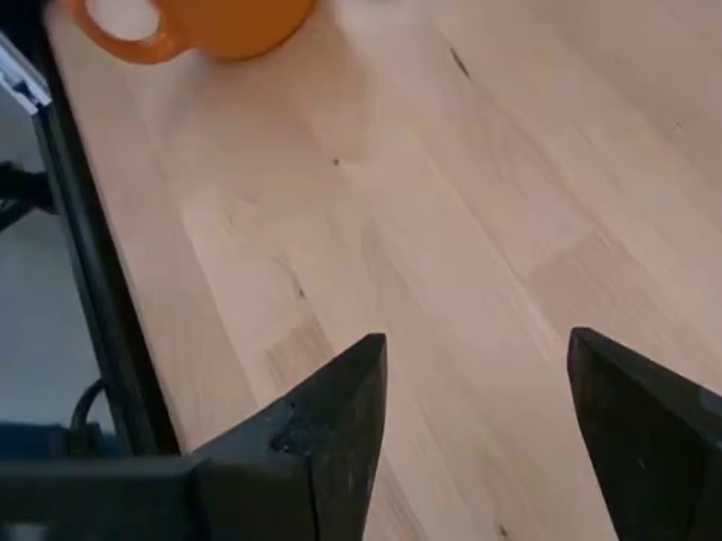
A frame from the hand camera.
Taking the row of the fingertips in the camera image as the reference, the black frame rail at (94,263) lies above it.
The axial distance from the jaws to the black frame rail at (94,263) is 18 cm.
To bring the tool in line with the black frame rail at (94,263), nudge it left.
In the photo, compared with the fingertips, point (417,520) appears lower.
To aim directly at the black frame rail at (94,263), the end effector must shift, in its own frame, down.
